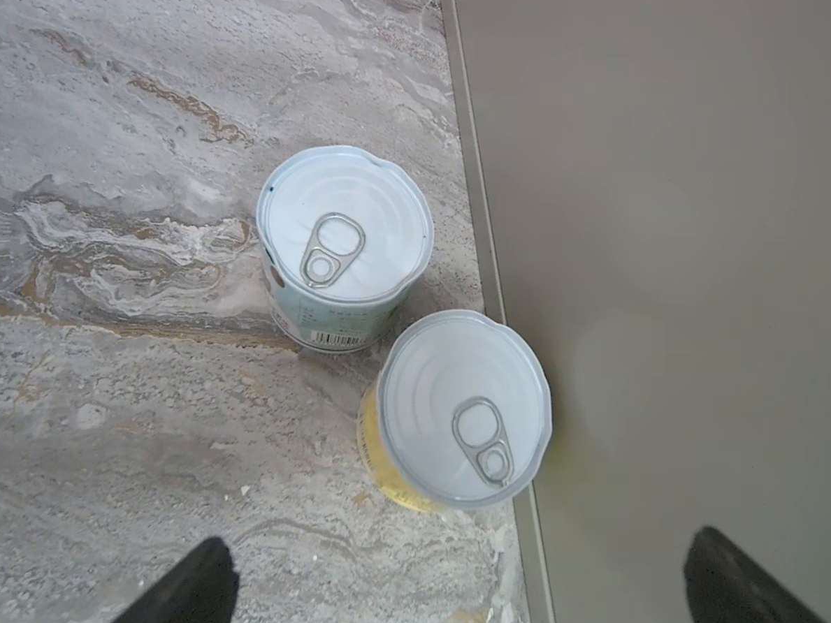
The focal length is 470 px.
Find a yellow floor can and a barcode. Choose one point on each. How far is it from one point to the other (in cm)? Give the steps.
Yellow floor can: at (456, 407), depth ≈ 19.1 cm
Barcode: at (321, 337), depth ≈ 22.6 cm
Offset across the image ≈ 6.9 cm
Depth offset = 22.6 - 19.1 = 3.5 cm
Distance = √(offset across the image² + depth offset²) = √(6.9² + 3.5²) = 7.7 cm
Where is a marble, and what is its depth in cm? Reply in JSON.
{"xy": [83, 38], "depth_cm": 26.2}
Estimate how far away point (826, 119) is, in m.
0.11
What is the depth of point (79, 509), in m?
0.19
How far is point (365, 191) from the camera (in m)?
0.21
